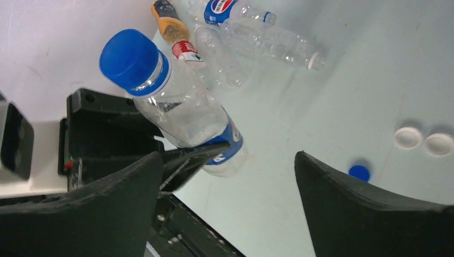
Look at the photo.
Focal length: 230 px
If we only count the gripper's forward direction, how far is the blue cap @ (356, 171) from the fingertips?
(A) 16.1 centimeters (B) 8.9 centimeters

B

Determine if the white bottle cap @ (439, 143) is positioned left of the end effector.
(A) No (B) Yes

A

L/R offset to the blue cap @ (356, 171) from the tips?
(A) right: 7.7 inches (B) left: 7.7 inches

A

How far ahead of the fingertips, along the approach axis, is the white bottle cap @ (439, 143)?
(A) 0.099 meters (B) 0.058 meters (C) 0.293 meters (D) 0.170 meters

A

